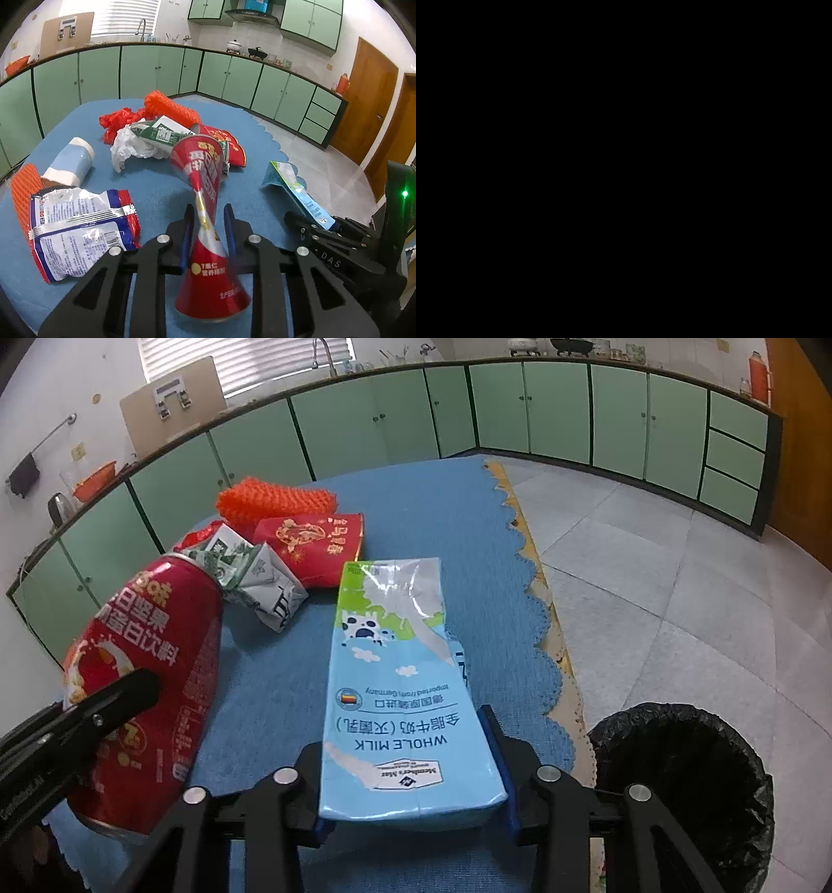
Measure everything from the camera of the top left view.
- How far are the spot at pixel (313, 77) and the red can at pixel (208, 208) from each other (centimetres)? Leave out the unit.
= 263.8
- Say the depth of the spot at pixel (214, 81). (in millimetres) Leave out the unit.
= 2095
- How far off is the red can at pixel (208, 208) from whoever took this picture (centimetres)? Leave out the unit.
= 10.5
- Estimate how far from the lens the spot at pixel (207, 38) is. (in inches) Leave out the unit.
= 86.0
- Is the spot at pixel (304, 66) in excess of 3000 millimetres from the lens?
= nope
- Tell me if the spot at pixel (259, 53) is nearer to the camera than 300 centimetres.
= yep
